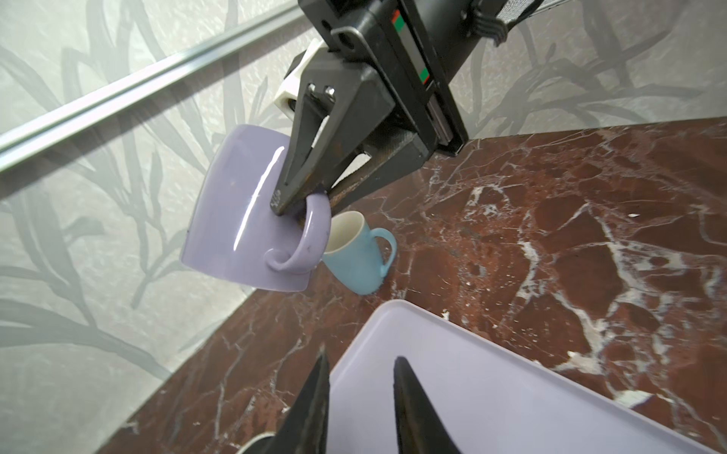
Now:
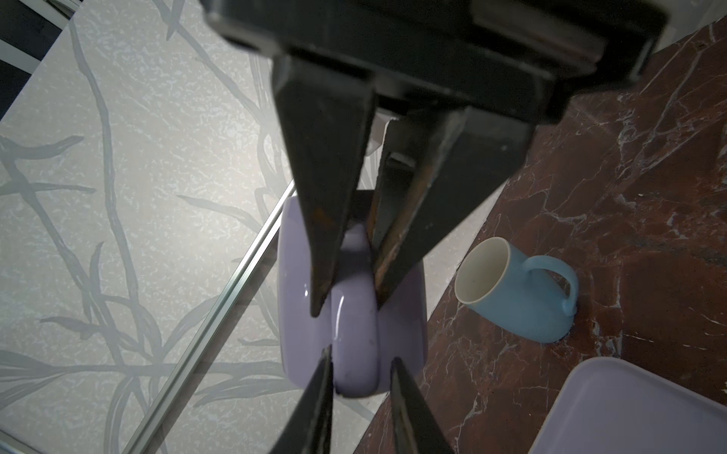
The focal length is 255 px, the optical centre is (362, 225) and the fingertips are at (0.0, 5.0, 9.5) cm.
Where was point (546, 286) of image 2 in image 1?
[376, 253]
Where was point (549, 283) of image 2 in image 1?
[378, 252]
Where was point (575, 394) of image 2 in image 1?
[376, 321]
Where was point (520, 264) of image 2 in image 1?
[368, 231]
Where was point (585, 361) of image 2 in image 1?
[386, 302]
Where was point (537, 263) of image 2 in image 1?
[378, 232]
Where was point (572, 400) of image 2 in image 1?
[372, 327]
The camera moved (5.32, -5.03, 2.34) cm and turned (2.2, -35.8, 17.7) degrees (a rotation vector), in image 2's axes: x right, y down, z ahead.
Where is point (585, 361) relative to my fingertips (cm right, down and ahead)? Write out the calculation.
Same point in image 1: (386, 302)
Lens distortion: small
Corrected for the turn = (386, 302) rotated by (-2.2, 35.8, -17.7) degrees = (623, 297)
Parallax in y = 297 - 361 = -64 px
Pixels from centre = 297 - 225 = 72 px
Depth = (focal length × move down - pixels from centre × move ahead) / parallax = (255 × (-5.03) - 72 × 2.34) / (-64) = (-1282.65 - 168.48) / (-64) = -1451.13 / (-64) = 22.7 cm
Right of the camera ≈ 20.0 cm
Down from the camera ≈ 11.4 cm
From the fingertips = (right, down, depth) - fingertips = (20.0, 11.4, 22.7) - (0.0, 5.0, 9.5) = (20.0, 6.4, 13.2) cm
Would the fingertips close on that exact spot? no
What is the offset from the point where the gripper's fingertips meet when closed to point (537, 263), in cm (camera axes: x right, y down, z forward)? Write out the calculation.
Same point in image 1: (378, 232)
Lens distortion: small
Corrected for the turn = (378, 232) rotated by (-2.2, 35.8, -17.7) degrees = (572, 209)
Parallax in y = 209 - 263 = -54 px
Pixels from centre = 209 - 225 = -16 px
Depth = (focal length × move down - pixels from centre × move ahead) / parallax = (255 × (-5.03) - (-16) × 2.34) / (-54) = (-1282.65 - (-37.44)) / (-54) = -1245.21 / (-54) = 23.1 cm
Right of the camera ≈ 15.9 cm
Down from the camera ≈ 3.2 cm
From the fingertips = (right, down, depth) - fingertips = (15.9, 3.2, 23.1) - (0.0, 5.0, 9.5) = (15.9, -1.8, 13.6) cm
Would the fingertips close on that exact spot? no
